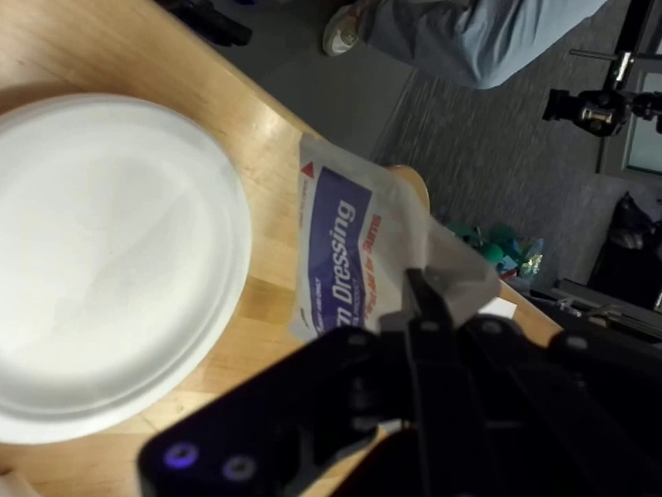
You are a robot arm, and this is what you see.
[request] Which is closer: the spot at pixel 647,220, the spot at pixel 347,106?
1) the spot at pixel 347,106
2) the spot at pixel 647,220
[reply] 1)
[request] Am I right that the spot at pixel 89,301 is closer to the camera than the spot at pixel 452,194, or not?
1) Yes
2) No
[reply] 1)
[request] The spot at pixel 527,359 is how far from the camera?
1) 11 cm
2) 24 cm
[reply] 1)
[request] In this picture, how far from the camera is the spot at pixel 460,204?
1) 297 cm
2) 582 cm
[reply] 1)
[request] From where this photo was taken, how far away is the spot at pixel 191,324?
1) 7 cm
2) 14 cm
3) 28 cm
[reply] 3)
